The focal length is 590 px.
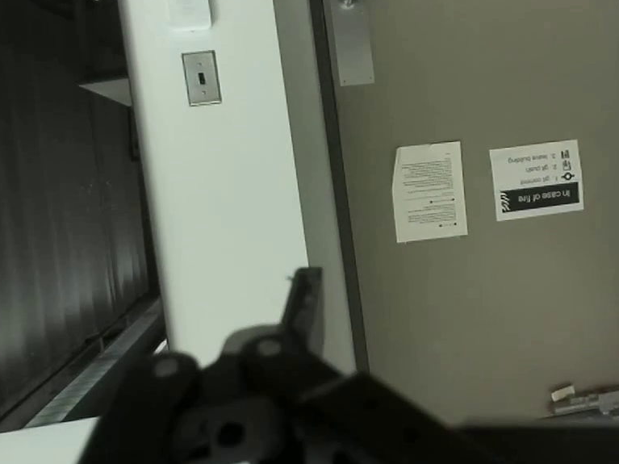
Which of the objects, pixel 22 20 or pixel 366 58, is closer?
pixel 22 20

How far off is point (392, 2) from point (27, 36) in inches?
43.01

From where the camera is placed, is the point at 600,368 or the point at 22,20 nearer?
the point at 22,20

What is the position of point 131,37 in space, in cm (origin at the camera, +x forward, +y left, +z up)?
(139.5, 40.6, 45.0)

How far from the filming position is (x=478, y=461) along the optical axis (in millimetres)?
76

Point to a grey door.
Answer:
(483, 64)

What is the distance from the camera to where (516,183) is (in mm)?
1946

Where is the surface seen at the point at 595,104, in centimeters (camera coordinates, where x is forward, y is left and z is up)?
(192.8, -97.8, 43.6)

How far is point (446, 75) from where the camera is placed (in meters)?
1.928

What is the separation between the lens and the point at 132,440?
95 millimetres

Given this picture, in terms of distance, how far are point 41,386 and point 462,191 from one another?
1329mm

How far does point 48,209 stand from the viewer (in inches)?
56.17

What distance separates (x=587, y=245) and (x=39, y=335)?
1.656 m

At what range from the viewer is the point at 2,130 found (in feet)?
4.620

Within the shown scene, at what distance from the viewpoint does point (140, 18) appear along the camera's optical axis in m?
1.394

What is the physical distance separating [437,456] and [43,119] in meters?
1.498

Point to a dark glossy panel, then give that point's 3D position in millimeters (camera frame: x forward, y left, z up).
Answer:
(32, 185), at (1422, 629, 109)

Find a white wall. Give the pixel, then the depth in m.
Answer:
[226, 176], 1.435 m

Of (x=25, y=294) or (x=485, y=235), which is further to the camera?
(x=485, y=235)

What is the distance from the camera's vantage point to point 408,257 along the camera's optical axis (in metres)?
1.971
